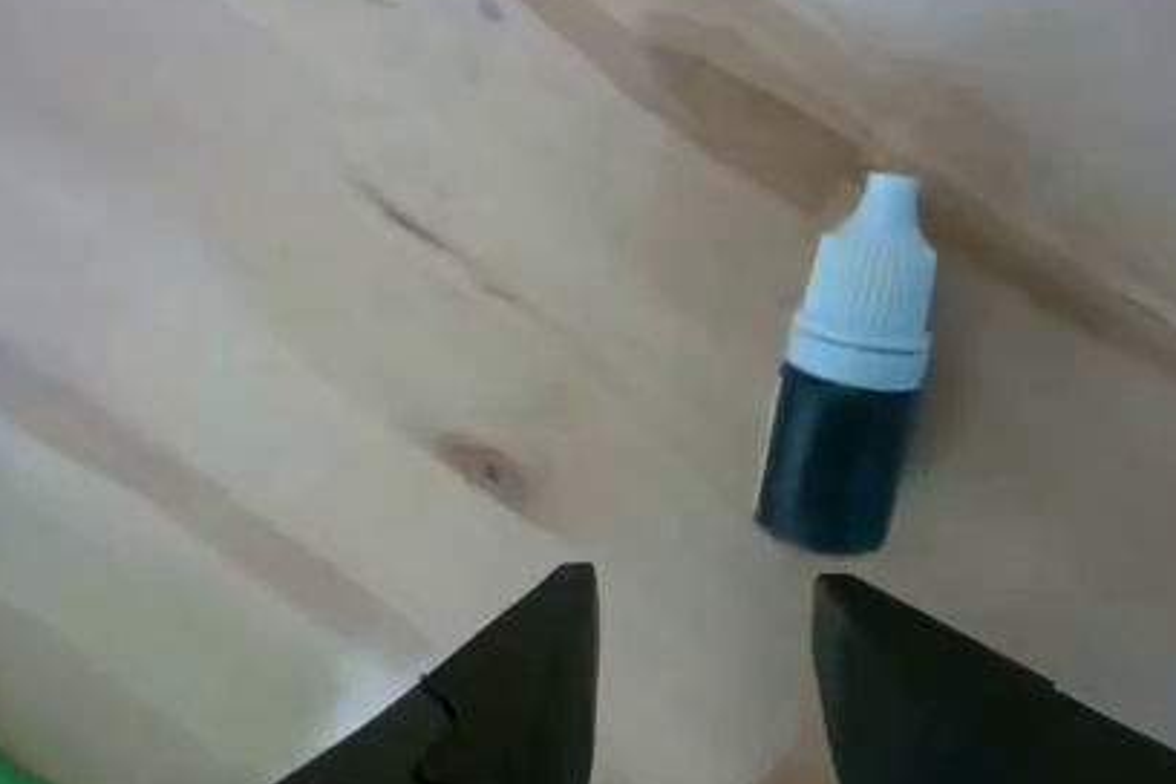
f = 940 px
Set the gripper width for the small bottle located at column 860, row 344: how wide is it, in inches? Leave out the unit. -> 0.7
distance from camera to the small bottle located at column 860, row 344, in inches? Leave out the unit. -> 4.5
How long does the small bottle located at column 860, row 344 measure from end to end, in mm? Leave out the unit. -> 49
